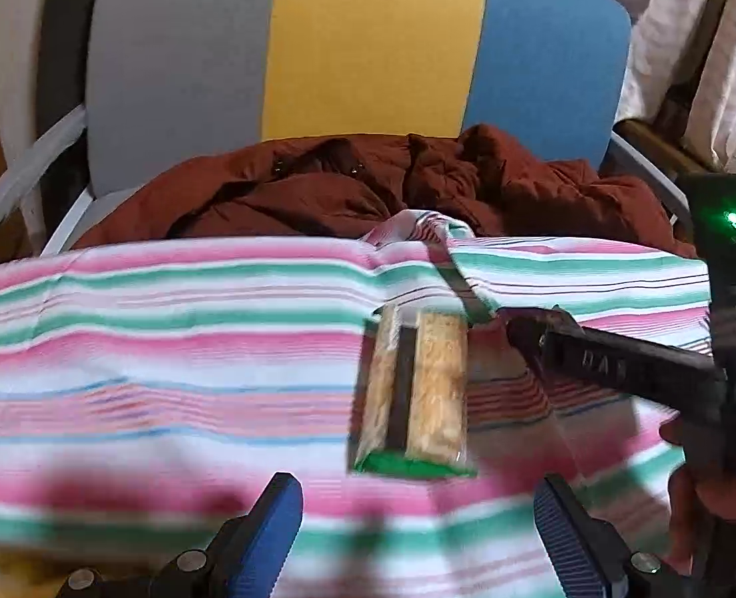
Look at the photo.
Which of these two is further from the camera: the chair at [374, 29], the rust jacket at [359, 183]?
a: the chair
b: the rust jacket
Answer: a
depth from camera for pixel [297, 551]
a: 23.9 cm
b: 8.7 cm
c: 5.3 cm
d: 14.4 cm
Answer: d
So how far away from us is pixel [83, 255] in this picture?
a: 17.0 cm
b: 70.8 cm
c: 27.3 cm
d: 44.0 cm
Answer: c
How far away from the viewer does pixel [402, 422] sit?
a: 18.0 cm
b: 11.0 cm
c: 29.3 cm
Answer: a
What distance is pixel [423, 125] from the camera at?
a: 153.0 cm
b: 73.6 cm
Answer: b
